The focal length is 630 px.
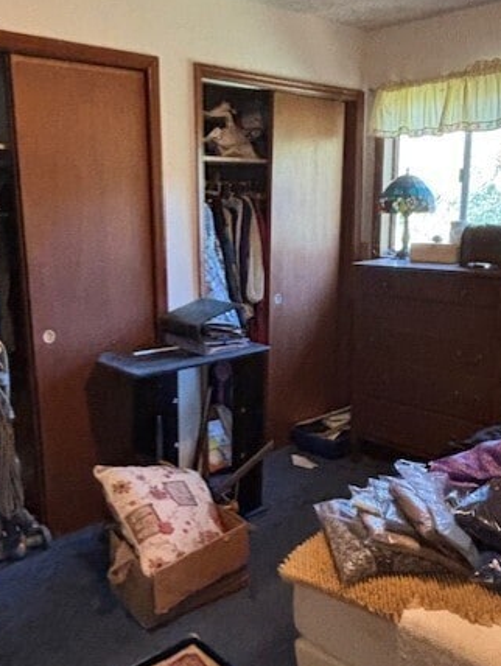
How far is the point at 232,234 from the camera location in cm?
342

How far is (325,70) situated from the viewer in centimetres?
357

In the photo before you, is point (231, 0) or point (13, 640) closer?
point (13, 640)

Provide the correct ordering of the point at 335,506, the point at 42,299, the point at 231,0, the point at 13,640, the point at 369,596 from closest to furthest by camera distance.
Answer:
the point at 369,596 < the point at 335,506 < the point at 13,640 < the point at 42,299 < the point at 231,0

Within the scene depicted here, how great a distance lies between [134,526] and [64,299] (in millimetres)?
1004

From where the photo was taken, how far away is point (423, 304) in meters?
3.15

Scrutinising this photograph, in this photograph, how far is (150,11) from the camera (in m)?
2.75

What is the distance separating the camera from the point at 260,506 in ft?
9.83

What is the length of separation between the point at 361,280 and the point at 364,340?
32 centimetres

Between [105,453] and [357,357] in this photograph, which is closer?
[105,453]

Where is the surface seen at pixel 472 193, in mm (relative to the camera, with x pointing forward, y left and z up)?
(3556, -1220, 767)

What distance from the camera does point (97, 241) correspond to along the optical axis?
107 inches

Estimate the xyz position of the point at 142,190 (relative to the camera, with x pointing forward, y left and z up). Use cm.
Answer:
(284, 49, 64)

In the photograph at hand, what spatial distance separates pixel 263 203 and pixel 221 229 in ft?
1.05

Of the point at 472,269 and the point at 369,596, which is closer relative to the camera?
the point at 369,596

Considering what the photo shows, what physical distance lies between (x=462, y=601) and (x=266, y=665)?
83 centimetres

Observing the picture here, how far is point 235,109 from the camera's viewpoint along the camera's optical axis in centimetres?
356

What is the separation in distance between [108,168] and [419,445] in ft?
6.66

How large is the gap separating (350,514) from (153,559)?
79cm

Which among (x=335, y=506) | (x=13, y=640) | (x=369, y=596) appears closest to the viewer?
(x=369, y=596)

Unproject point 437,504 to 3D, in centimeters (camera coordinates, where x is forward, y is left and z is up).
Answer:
(159, -47, -43)

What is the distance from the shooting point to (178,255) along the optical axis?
9.92 feet

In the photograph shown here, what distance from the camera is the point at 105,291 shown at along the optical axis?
277 centimetres
